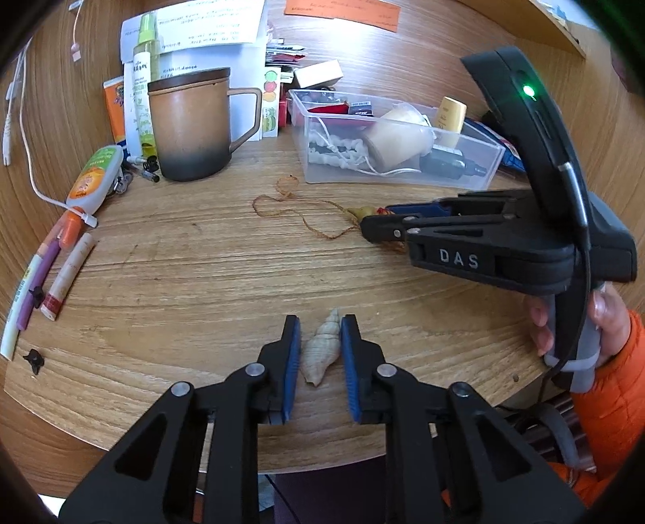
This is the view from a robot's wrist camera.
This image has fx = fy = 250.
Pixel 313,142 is 0.046 metres above the table.
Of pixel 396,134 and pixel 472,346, pixel 396,134 is higher.
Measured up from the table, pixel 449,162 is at 0.038 metres.
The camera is 0.123 metres above the table.
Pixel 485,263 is 0.070 metres above the table.
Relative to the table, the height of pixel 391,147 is 0.046 metres.
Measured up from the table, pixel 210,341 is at 0.000 metres.
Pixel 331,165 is 0.021 metres above the table.
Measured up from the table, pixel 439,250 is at 0.061 metres.
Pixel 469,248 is 0.071 metres above the table.
